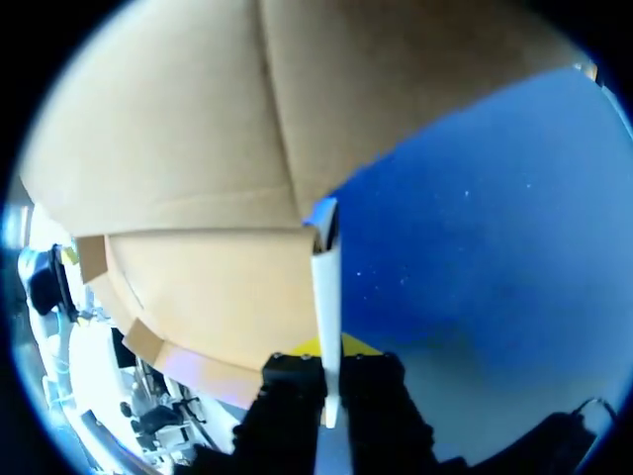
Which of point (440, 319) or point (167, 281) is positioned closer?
point (167, 281)

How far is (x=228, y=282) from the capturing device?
0.103m

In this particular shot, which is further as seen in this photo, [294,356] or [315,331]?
[315,331]

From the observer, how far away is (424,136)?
157 millimetres

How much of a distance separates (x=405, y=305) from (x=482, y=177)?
0.123m

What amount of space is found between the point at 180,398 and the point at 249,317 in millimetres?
2487

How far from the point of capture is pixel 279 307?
0.106 m

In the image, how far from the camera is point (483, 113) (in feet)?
0.416

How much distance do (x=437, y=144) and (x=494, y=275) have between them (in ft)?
0.397

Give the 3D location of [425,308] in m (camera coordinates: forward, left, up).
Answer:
(0.139, -0.071, -0.040)

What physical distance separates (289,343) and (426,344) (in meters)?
0.100

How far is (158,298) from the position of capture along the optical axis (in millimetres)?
125

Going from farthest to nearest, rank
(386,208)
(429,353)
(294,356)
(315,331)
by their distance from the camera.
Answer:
(386,208) > (429,353) > (315,331) > (294,356)

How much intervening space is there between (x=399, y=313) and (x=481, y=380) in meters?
0.093

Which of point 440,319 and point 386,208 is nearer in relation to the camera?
point 440,319

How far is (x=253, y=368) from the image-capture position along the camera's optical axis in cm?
14.6

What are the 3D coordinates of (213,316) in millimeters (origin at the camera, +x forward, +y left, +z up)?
(119, 79, -42)

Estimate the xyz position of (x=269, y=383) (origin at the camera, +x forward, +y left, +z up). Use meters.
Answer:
(0.064, 0.023, -0.049)

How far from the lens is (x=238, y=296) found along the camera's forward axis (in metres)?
0.107

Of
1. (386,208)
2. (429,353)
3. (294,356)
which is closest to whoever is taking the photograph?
(294,356)

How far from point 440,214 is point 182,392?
2.751m

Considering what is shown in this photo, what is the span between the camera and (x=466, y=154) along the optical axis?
13.6 centimetres

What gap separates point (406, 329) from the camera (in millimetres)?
144
